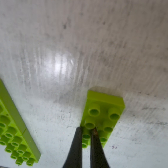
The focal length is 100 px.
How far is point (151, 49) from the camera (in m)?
0.069
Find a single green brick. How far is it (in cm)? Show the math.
Location: (105, 107)
Endpoints: (82, 117), (115, 125)
Size in pixels = √((115 − 82)² + (125 − 117)²) = 34 px
Real size ≈ 3.0 cm
Depth = focal length × real size ÷ size in pixels = 100 × 3.0 ÷ 34 = 8.8 cm
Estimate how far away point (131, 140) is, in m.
0.120
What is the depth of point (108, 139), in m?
0.122
